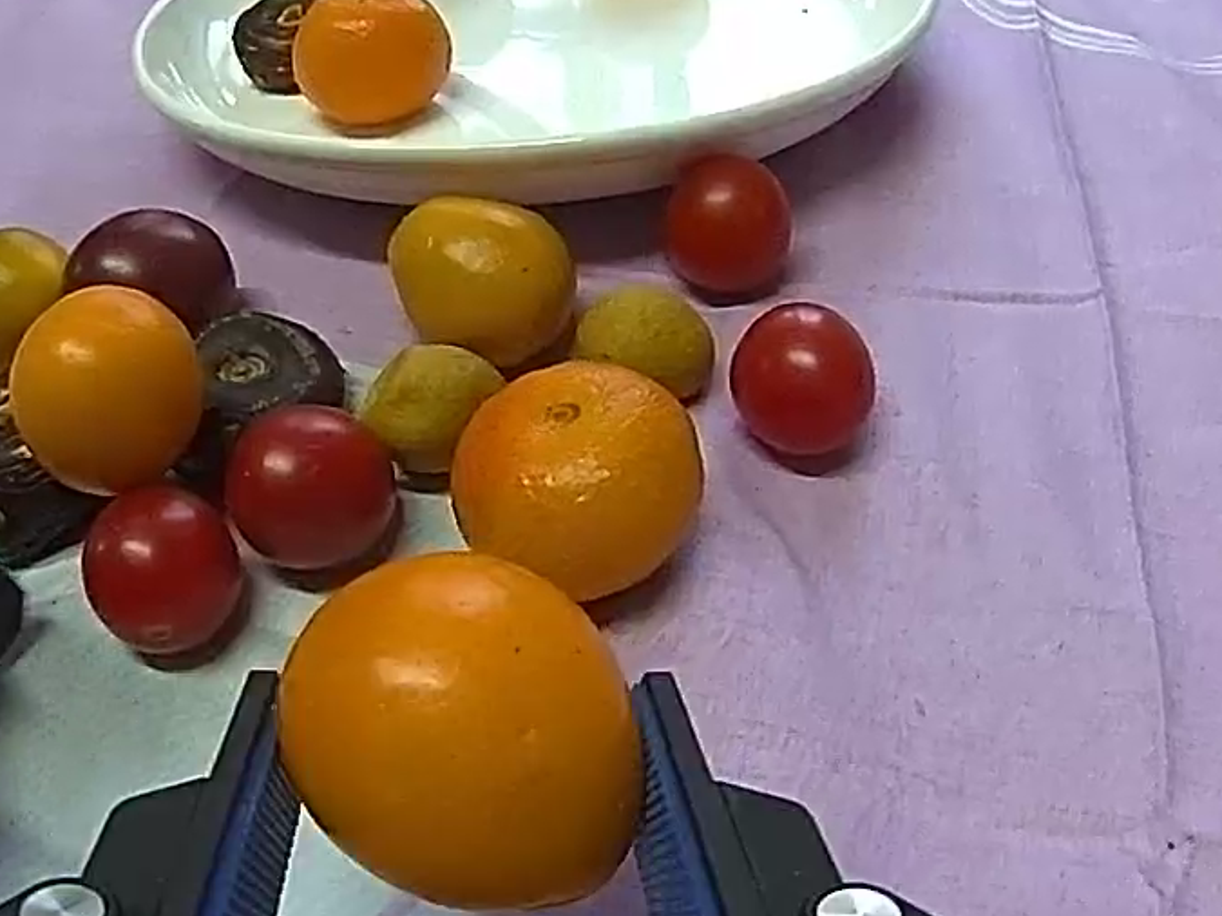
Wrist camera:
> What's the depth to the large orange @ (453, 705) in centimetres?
9.8 cm
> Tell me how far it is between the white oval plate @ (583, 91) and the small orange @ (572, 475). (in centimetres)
18.4 cm
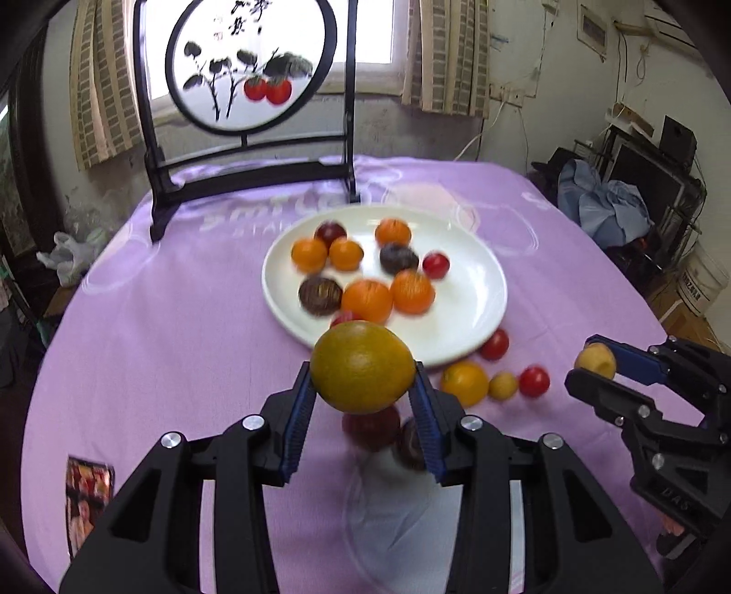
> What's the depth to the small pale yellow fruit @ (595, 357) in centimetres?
10.7 cm
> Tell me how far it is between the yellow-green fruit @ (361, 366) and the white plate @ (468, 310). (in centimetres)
21.3 cm
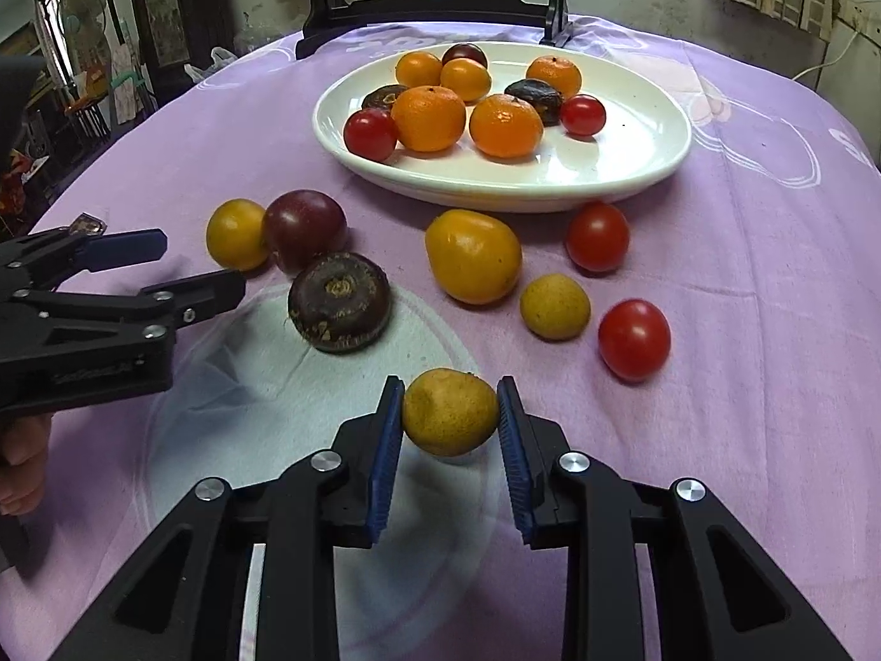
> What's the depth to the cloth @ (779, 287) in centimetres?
15.8 cm
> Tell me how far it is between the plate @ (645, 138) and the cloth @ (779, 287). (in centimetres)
13.9 cm
